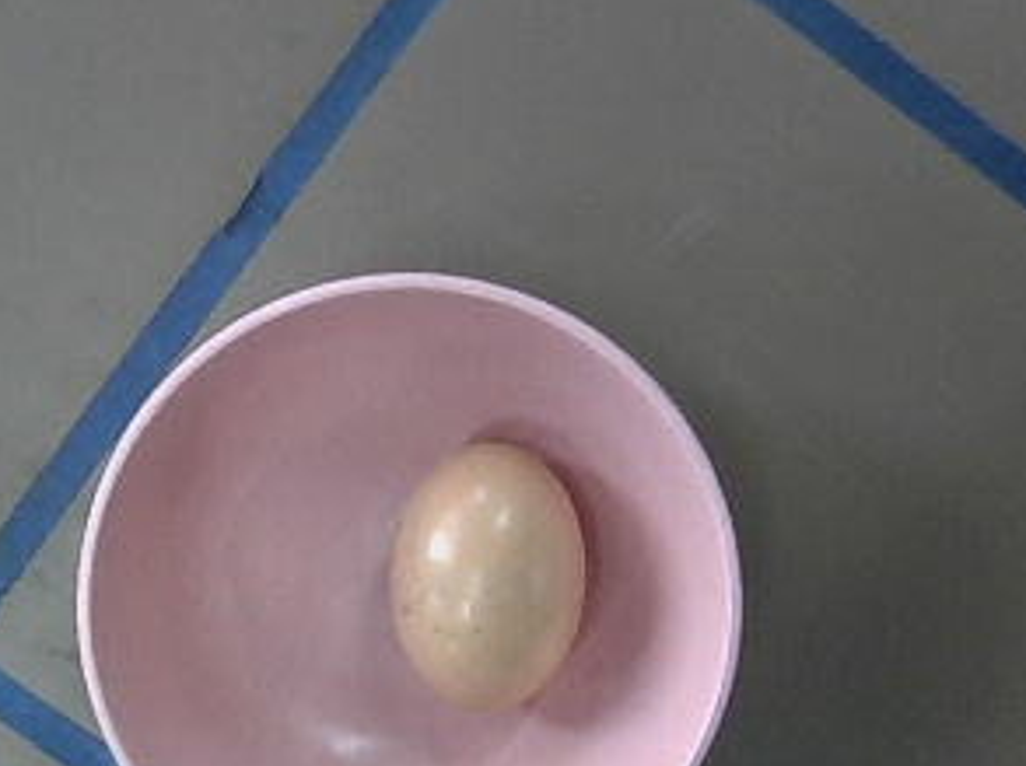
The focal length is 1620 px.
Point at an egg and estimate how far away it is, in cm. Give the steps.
Pixel: (488, 550)
Edges: (477, 708), (497, 443)
Apparent span = √((497 - 477)² + (708 - 443)²) = 266 px
True span ≈ 6.0 cm
Depth = focal length · true span / apparent span = 1620 · 6.0 / 266 = 36.5 cm
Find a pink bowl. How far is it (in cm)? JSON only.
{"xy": [278, 736], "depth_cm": 37.3}
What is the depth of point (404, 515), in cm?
37.4
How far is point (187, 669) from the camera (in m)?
0.362
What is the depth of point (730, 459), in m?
0.379
